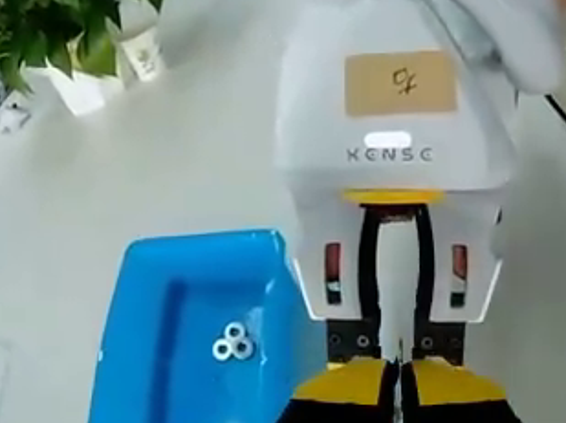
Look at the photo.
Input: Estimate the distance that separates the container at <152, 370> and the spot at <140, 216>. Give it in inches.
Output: 6.5 in
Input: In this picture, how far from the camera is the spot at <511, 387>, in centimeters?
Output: 18.1 cm
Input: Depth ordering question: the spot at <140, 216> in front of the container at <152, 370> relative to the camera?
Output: no
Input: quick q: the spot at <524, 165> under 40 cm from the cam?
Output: yes
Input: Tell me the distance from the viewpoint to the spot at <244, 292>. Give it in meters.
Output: 0.278 m
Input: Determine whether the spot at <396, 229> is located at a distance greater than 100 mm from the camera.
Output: yes
